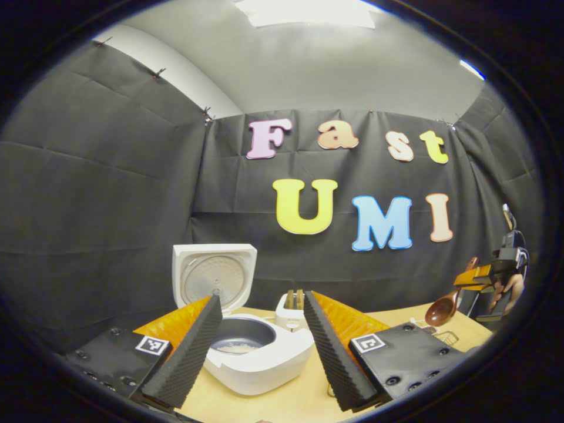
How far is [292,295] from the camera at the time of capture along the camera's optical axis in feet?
2.156

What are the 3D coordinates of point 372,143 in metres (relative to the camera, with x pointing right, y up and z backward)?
(0.553, 0.458, -0.971)

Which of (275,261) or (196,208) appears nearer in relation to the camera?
(275,261)

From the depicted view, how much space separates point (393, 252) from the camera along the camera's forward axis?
32.08 inches

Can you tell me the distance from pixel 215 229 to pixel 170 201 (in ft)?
1.081

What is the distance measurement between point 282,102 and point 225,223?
103.35 inches

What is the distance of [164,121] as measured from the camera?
33.32 inches

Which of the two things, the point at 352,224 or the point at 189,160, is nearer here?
the point at 352,224

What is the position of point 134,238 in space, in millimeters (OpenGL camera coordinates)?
(-691, -148, -679)

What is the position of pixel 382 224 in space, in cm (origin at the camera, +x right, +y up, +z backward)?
(52.0, -7.1, -86.4)

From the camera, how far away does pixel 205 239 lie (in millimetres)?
1049

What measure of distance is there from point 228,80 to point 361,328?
3224 mm

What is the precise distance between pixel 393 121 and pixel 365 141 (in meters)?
0.341

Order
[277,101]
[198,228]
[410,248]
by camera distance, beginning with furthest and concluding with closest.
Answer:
1. [277,101]
2. [198,228]
3. [410,248]

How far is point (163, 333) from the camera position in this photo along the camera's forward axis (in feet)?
0.223

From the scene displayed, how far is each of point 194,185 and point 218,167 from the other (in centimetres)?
21.9

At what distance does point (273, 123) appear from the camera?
115.4 cm

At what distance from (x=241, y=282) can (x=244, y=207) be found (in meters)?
0.581

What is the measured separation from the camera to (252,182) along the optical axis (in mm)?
1077

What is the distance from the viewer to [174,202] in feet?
3.210

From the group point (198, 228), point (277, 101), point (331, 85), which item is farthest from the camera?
point (277, 101)

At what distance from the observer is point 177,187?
3.285 feet

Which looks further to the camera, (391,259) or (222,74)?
(222,74)
